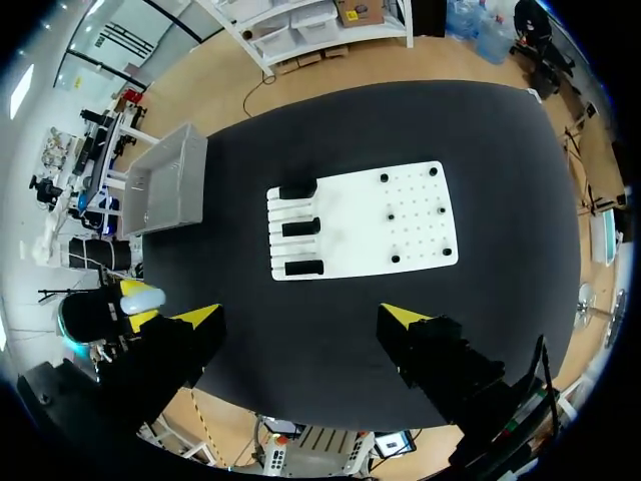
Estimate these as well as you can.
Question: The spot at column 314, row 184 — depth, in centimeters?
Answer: The spot at column 314, row 184 is at a depth of 29.6 centimeters.

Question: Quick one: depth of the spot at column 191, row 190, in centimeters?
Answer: The z-distance from the camera to the spot at column 191, row 190 is 39.8 centimeters.

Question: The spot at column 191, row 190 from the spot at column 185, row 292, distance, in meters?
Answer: Taking depth into account, the spot at column 191, row 190 and the spot at column 185, row 292 are 0.242 meters apart.

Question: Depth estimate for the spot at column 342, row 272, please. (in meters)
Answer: The camera sees the spot at column 342, row 272 at a depth of 0.312 meters.

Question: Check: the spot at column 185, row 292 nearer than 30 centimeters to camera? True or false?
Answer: false

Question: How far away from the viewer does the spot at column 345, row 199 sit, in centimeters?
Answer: The spot at column 345, row 199 sits 31.8 centimeters from the camera.

